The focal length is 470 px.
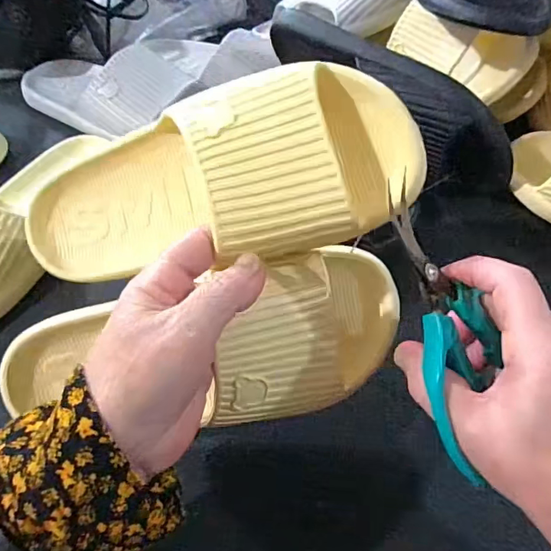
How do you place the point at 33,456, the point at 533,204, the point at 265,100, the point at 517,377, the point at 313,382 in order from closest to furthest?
the point at 33,456 → the point at 517,377 → the point at 265,100 → the point at 313,382 → the point at 533,204

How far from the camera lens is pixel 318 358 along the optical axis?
275 mm

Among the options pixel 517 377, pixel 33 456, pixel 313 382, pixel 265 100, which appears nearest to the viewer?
pixel 33 456

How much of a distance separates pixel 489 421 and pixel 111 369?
0.162 m

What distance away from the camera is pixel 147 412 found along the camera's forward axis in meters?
0.187

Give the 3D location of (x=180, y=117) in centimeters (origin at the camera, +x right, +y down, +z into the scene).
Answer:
(-4.9, -8.1, 24.3)

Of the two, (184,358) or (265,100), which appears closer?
(184,358)

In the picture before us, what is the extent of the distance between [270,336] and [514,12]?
33.8cm

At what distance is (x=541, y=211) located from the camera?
0.409 m

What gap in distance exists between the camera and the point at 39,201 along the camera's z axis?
30.6 centimetres

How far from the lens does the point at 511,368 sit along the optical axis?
8.26 inches

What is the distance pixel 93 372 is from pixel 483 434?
168mm

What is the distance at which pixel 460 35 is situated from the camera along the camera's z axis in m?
0.429

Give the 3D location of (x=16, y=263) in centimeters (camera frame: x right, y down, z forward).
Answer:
(-21.5, -1.0, 39.0)

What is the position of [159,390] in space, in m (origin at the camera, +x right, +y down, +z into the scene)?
(-0.047, 0.046, 0.189)

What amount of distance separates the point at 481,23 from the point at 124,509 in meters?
0.436

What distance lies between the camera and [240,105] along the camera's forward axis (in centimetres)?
24.3

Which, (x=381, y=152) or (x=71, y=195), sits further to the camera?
(x=71, y=195)

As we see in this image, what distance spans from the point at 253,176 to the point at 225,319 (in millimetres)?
73

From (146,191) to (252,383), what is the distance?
137 mm

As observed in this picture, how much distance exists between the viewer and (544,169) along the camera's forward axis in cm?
42.8

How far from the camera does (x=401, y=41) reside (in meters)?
0.456
